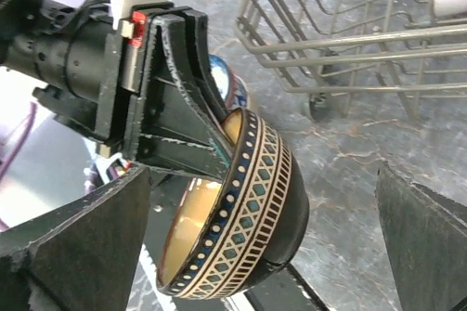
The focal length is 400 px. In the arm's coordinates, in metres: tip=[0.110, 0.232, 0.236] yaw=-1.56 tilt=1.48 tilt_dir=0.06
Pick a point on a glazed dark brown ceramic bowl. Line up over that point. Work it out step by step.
Glazed dark brown ceramic bowl: at (240, 221)
Going straight down, the gripper lands at: (401, 288)
Error right in the image ≈ -0.029 m
Error up in the image ≈ -0.004 m
Image right, in the arm's axes = (cos(yaw), sin(yaw)) = (cos(-1.56), sin(-1.56)) = (0.011, -1.000)
Image up, in the arm's axes = (-sin(yaw), cos(yaw)) = (1.000, 0.011)
Move = error right × image right + error up × image up = -0.029 × (0.011, -1.000) + (-0.004) × (1.000, 0.011) = (-0.004, 0.029) m
New position = tip + move = (0.110, 0.232) + (-0.004, 0.029) = (0.106, 0.261) m
Distance to move = √((-0.004)² + 0.029²) = 0.029 m
Lined up already (within 0.02 m)? 0.029 ≥ 0.02, so no
